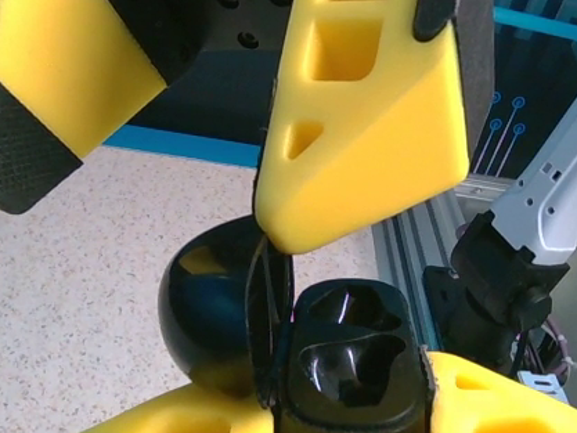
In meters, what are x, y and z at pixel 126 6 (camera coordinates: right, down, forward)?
(-0.040, -0.053, 0.137)

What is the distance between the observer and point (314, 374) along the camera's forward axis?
0.075m

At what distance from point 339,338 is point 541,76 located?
0.712 m

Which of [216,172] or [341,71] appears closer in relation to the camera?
[341,71]

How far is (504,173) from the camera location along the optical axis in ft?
2.535

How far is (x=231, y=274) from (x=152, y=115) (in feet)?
2.287

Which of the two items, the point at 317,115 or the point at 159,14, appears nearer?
the point at 317,115

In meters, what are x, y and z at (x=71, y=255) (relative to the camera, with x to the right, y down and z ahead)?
(-0.207, 0.036, 0.542)

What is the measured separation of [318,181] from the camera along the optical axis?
78 millimetres

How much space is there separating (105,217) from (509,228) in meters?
0.405

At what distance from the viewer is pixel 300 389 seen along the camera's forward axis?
2.79 inches

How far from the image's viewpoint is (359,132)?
7.5 centimetres

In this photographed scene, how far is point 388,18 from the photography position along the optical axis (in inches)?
2.94

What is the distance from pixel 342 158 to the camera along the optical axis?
3.00 inches

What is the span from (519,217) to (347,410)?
1.263ft

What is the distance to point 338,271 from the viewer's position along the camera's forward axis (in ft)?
1.907

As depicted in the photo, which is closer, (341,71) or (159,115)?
(341,71)

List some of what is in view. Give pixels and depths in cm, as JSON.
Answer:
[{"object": "charging case", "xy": [346, 392], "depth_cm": 7.6}]
